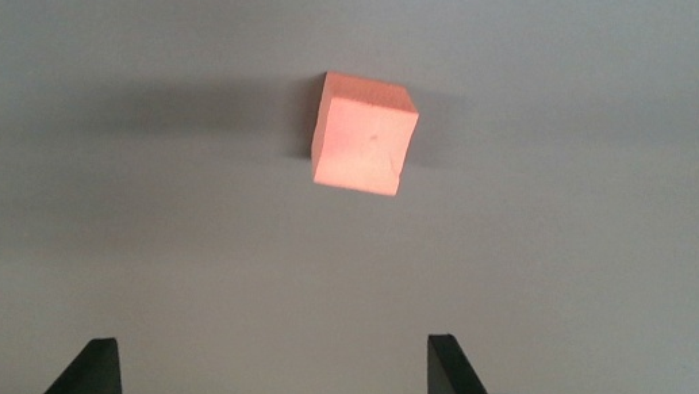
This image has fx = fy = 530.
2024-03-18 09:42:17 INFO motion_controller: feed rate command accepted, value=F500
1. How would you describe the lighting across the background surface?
Dim and uneven, with soft shadows.
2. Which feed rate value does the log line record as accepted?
The log line records an accepted feed rate value of F500.
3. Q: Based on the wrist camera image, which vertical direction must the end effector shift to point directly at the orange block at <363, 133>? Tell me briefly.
Should be up.
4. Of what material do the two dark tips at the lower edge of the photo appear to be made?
Possibly dark plastic or rubber.
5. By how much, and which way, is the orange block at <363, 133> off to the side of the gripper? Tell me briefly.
It's 4.9 centimeters right.
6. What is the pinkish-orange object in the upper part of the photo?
A small block.
